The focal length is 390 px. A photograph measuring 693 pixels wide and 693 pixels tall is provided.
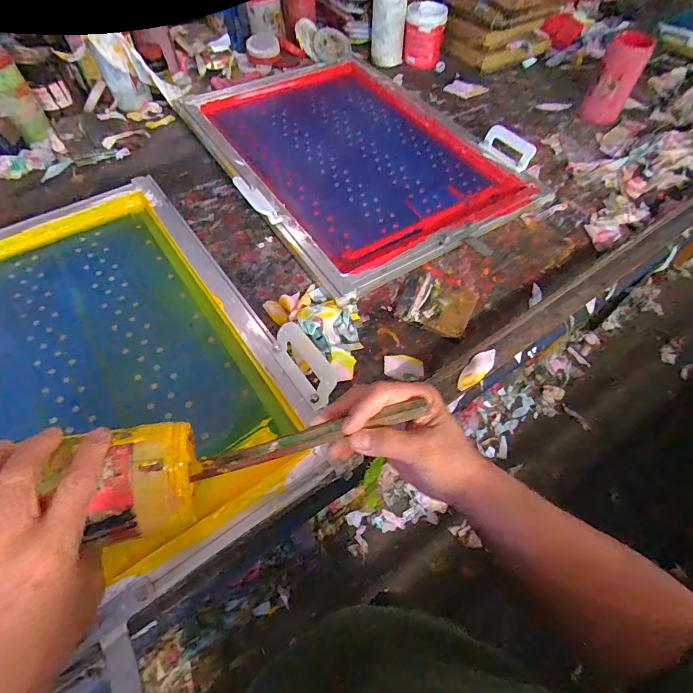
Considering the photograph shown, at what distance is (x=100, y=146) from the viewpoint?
2.972 feet

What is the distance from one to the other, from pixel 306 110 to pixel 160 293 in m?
0.686

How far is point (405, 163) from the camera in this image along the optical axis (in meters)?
0.912

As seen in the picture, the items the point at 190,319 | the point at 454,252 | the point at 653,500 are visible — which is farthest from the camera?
the point at 653,500

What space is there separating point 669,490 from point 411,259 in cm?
155.4

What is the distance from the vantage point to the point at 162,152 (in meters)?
0.939

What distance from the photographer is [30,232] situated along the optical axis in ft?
2.493

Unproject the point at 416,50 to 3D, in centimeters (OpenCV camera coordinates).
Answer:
(21.9, -92.6, 122.8)

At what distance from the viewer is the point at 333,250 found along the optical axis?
2.434 ft

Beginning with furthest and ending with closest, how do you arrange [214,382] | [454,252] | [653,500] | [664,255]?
[653,500] > [664,255] > [454,252] > [214,382]

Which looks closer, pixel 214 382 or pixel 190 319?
pixel 214 382

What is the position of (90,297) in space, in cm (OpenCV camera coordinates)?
(-43.2, -8.2, 66.1)

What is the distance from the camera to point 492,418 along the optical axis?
1628 millimetres

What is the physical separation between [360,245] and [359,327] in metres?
0.193

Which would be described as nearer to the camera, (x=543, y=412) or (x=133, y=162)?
(x=133, y=162)

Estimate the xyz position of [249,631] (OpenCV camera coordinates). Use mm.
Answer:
(-302, 884, 1216)

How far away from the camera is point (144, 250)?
0.728 meters

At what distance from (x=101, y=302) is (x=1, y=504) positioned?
0.469 m

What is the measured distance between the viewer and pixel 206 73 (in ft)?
3.645

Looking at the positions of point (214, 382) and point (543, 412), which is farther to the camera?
point (543, 412)

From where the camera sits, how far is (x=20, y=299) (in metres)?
0.665

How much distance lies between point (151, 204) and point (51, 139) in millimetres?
408

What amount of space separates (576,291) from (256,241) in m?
0.605
